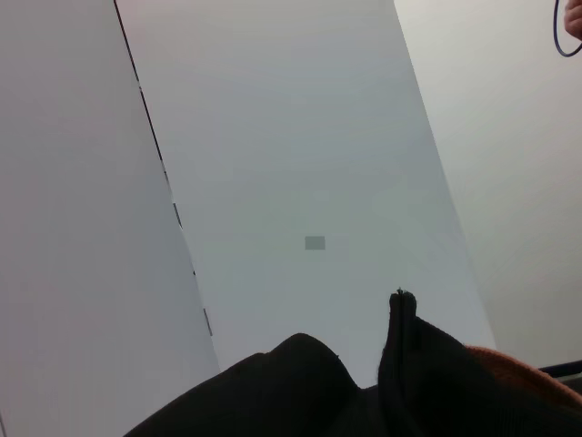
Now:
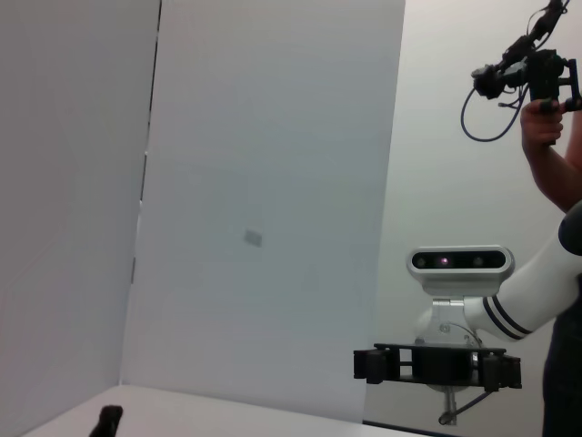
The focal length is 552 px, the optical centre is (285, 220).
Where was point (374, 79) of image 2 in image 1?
[374, 28]
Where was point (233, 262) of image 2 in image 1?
[303, 276]
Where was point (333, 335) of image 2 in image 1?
[438, 312]
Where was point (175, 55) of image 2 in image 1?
[164, 90]
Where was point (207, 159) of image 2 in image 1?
[236, 182]
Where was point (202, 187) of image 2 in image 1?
[242, 211]
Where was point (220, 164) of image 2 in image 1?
[251, 181]
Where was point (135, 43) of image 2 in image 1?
[120, 95]
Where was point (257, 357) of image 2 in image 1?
[368, 363]
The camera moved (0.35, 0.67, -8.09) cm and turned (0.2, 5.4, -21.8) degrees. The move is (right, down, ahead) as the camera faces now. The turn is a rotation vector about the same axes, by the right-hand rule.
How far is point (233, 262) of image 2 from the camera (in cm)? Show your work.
Same point in image 1: (303, 276)
Lens distortion: small
Without the rotation = (303, 276) rotated by (-0.2, -5.4, 21.8) degrees = (230, 271)
Shift in y = 271 - 262 = 9 px, too small to triangulate
Depth ≈ 89.8 cm
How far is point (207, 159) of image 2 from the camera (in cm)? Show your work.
Same point in image 1: (236, 182)
Lens distortion: small
Without the rotation = (236, 182) rotated by (-0.2, -5.4, 21.8) degrees = (202, 158)
Shift in x = 202 - 207 = -5 px, too small to triangulate
Depth ≈ 91.0 cm
